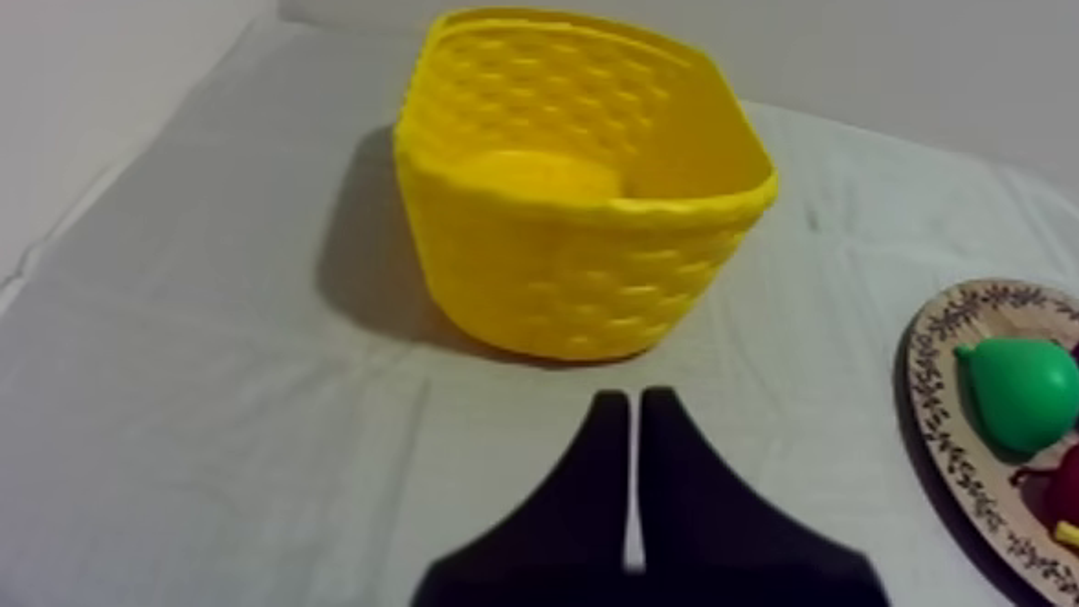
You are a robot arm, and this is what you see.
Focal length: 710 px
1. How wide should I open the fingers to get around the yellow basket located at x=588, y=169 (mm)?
172 mm
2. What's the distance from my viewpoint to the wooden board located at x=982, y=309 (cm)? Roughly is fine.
49 cm
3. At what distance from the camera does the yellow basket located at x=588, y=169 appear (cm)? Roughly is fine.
53 cm
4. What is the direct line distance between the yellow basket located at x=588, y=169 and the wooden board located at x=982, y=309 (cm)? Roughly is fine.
32 cm
